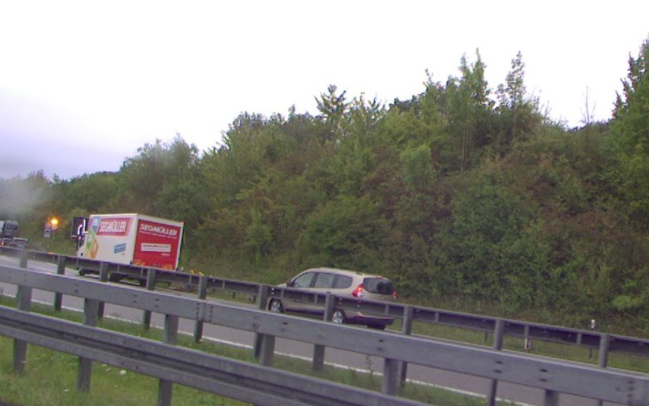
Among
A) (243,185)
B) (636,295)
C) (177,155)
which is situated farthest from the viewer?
(177,155)

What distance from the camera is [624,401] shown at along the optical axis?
4066 millimetres

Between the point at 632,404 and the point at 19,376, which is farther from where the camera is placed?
the point at 19,376

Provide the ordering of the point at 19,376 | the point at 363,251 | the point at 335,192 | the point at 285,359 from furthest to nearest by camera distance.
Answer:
the point at 335,192 > the point at 363,251 > the point at 285,359 > the point at 19,376

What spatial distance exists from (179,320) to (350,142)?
36750 mm

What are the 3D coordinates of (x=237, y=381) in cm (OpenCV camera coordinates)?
(-71, 143, 600)

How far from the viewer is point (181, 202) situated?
52964 mm

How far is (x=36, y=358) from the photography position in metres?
10.9

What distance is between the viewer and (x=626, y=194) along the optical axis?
31226mm

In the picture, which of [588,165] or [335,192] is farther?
[335,192]

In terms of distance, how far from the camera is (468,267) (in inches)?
1277

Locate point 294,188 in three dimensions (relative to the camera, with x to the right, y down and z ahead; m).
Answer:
(-1.71, -0.80, 45.89)

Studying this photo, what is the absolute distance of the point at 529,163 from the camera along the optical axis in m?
33.7

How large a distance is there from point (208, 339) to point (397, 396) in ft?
25.0

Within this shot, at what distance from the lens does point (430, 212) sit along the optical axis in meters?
34.3

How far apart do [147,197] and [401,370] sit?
61790 mm

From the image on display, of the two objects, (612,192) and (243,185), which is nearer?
(612,192)

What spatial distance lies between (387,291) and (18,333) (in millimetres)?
12138

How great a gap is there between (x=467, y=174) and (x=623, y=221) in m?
9.00

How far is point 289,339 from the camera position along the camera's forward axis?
586cm

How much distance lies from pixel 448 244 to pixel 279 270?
13.0 metres

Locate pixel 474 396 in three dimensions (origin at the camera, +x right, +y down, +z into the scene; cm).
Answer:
(189, 234, 867)

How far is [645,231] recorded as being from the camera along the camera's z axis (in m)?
30.5
